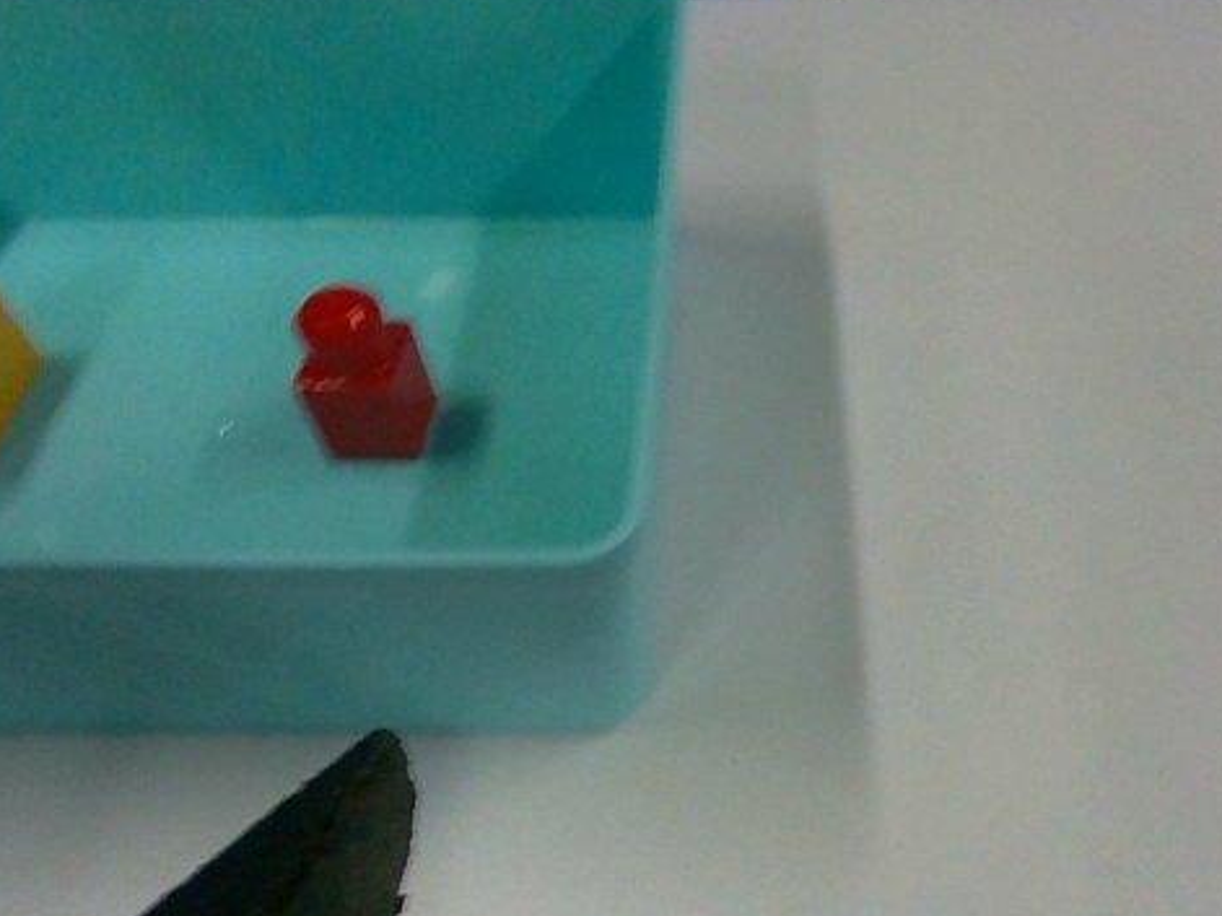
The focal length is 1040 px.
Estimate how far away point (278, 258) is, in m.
0.390
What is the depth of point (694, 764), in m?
0.280
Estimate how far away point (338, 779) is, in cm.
8.7
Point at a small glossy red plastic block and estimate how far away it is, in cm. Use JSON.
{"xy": [361, 380], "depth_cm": 31.2}
